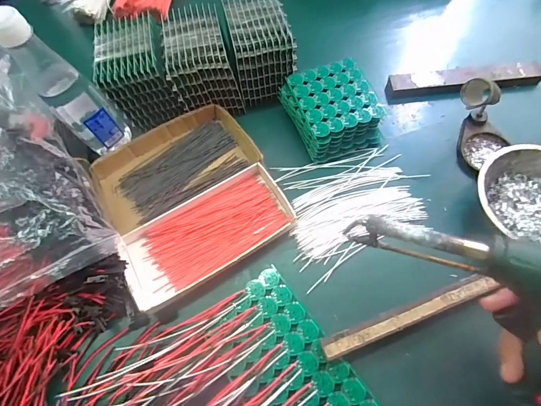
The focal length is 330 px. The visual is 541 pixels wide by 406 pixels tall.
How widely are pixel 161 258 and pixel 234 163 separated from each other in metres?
0.143

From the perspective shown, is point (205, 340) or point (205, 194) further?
point (205, 194)

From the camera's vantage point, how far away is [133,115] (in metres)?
0.453

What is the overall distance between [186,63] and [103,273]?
25.1cm

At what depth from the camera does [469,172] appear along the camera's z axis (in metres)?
0.389

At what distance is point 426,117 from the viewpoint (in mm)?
434

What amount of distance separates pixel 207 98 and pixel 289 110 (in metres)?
0.110

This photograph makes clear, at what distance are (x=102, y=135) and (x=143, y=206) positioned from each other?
10.4cm

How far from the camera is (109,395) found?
34.2cm

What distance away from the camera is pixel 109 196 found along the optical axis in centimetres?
43.1

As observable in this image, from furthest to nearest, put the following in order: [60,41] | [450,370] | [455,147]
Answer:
[60,41] > [455,147] > [450,370]

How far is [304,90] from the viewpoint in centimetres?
41.9

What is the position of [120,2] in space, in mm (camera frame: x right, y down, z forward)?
(-245, -331, 560)

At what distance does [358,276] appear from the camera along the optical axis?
0.358 meters

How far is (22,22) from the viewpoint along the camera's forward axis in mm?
317

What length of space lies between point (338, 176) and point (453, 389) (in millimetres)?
248

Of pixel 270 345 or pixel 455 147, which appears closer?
pixel 270 345

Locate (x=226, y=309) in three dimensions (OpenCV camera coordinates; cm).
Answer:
(-4.4, 11.0, 35.6)

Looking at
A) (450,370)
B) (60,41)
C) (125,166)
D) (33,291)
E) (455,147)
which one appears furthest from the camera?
(60,41)

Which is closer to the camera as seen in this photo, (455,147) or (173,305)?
(173,305)

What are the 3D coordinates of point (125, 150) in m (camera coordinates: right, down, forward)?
(-0.184, -0.067, 0.441)

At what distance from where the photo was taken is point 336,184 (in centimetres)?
40.4

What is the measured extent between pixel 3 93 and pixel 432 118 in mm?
536
